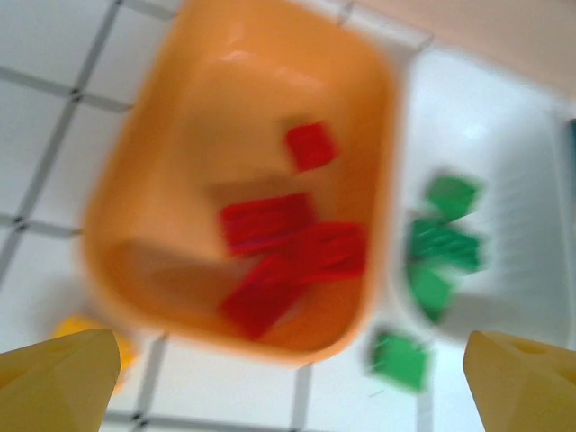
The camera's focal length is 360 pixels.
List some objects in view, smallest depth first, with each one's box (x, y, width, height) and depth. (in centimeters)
1. red block: [285, 222, 81, 62], 21.3 cm
2. red block: [220, 255, 87, 84], 22.9 cm
3. red block: [220, 194, 95, 61], 23.9 cm
4. green block: [372, 333, 56, 59], 25.5 cm
5. green block: [407, 260, 47, 63], 25.7 cm
6. orange plastic bin: [83, 0, 315, 364], 27.3 cm
7. red block: [285, 122, 53, 50], 27.8 cm
8. green block: [410, 219, 72, 53], 28.7 cm
9. green block: [427, 176, 53, 45], 30.2 cm
10. white plastic bin: [383, 50, 193, 298], 35.1 cm

